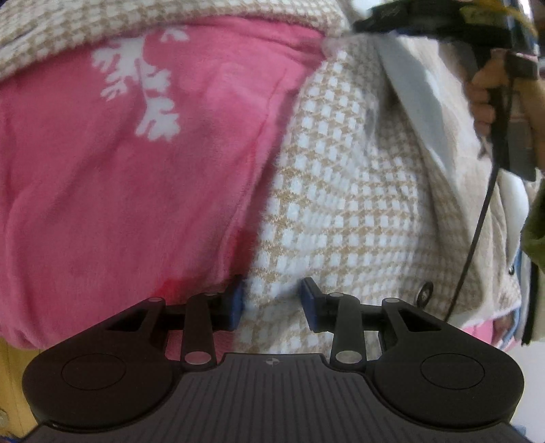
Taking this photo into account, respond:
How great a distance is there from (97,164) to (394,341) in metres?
0.15

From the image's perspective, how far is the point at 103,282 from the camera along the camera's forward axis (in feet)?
0.35

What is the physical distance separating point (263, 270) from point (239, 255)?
2.4 cm

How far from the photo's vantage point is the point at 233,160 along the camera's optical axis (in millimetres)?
137

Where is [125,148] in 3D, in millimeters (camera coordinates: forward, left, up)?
(115, 80, 40)

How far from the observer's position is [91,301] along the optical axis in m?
0.10

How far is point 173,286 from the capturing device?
121 millimetres

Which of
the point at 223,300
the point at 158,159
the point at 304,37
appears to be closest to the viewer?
the point at 223,300

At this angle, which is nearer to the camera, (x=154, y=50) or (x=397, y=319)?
(x=397, y=319)

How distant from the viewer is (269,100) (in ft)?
0.49

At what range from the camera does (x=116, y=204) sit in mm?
112

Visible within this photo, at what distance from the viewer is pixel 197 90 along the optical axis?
131 mm

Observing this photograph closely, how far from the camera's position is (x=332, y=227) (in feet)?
0.48

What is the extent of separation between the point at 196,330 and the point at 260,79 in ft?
0.49

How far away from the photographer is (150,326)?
2.75 inches

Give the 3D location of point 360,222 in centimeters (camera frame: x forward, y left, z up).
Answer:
(15.4, -5.5, 0.0)

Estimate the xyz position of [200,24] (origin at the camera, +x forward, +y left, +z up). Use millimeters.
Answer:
(131, 53, 140)

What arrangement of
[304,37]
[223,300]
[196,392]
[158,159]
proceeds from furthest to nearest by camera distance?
1. [304,37]
2. [158,159]
3. [223,300]
4. [196,392]

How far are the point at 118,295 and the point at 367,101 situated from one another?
197 mm

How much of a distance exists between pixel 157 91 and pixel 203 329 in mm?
129

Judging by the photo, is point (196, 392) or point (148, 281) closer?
point (196, 392)

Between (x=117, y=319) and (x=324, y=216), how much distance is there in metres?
0.11
